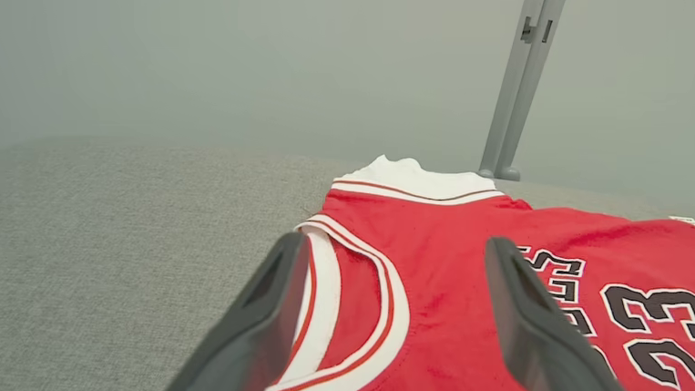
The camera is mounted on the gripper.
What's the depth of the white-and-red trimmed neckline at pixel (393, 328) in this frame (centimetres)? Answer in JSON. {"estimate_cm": 24.4}
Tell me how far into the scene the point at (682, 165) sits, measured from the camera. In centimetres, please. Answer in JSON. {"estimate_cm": 78.5}
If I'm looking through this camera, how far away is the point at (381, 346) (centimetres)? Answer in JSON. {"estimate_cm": 23.1}
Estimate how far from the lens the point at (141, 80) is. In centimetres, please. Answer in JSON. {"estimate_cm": 73.2}
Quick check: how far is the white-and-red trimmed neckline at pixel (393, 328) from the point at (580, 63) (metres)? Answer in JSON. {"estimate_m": 0.649}
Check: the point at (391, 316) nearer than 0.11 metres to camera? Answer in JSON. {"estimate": false}
